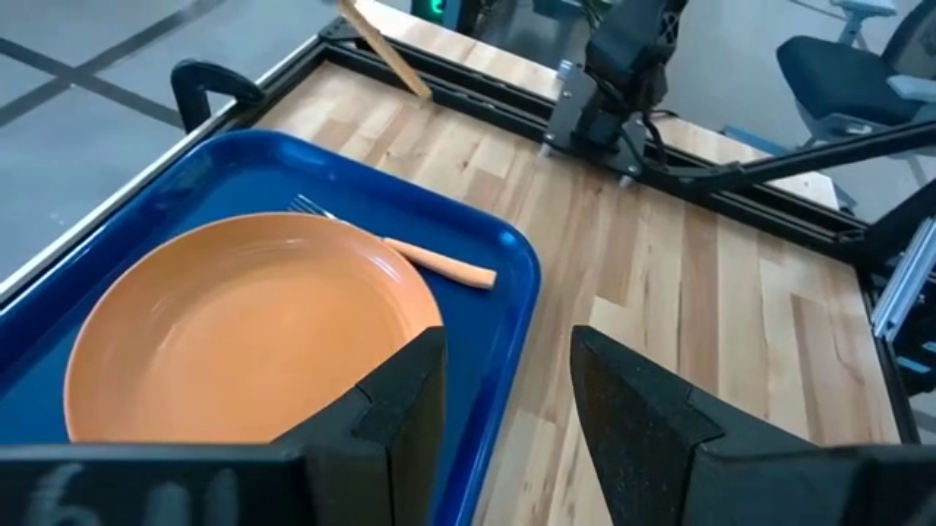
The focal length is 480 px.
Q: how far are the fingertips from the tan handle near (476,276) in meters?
The straight-line distance between the gripper tips and the tan handle near (476,276) is 0.335 metres.
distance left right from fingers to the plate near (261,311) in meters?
The lateral shift required before the jaws line up with the plate near (261,311) is 0.183 metres to the left.
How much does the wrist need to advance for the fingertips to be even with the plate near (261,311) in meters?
Ignoring sideways offset, the plate near (261,311) is ahead of the fingertips along the gripper's pointing direction by 0.254 metres.
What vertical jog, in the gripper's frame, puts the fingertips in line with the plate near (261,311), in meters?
The up/down move of the end effector in its own frame that lines it up with the plate near (261,311) is 0.110 metres down.
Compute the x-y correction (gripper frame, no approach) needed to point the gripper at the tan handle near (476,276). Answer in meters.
In the gripper's frame, pointing the fingers straight at the tan handle near (476,276) calls for a shift of 0.007 metres to the left and 0.104 metres down.
